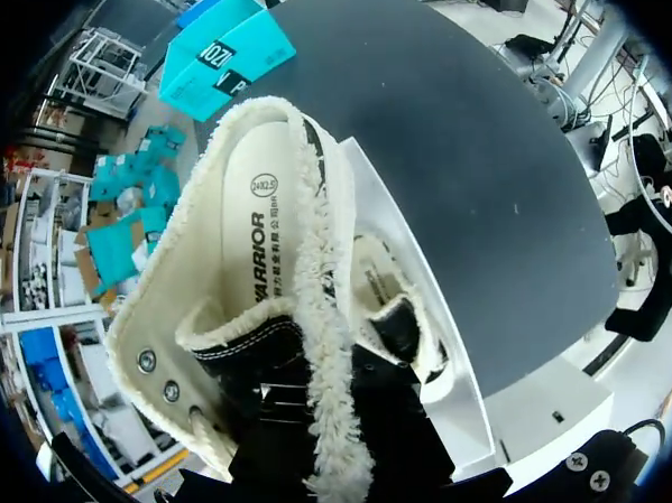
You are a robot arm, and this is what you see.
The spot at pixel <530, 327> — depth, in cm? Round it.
~26 cm.
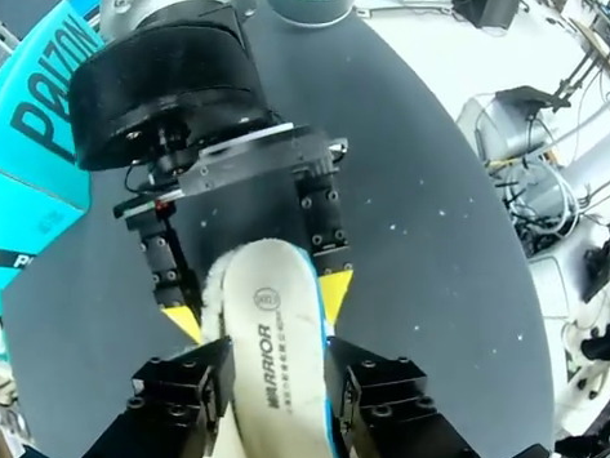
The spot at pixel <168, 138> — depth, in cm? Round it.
~10 cm.
